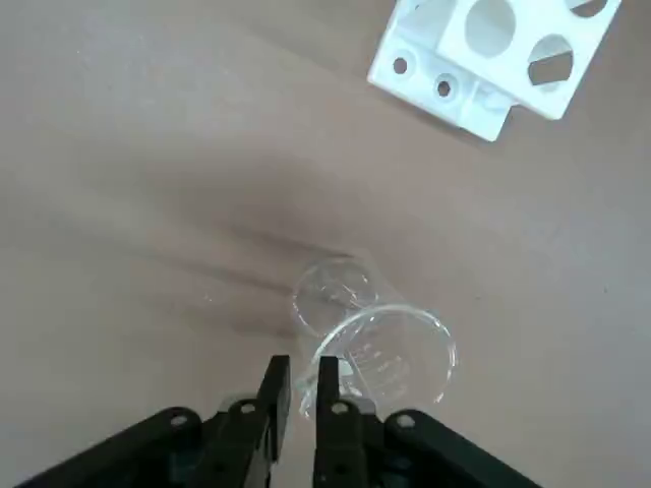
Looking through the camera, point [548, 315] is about 33.5 cm away.
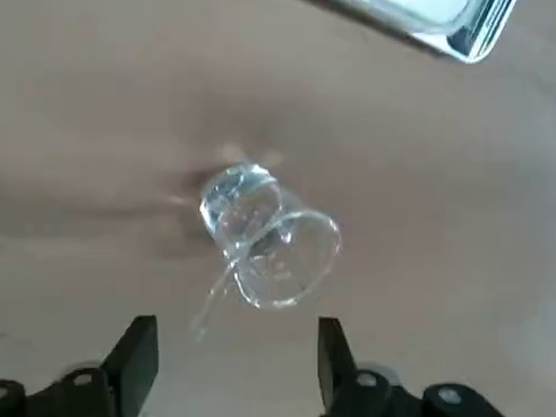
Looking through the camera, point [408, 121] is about 31.7 cm away.
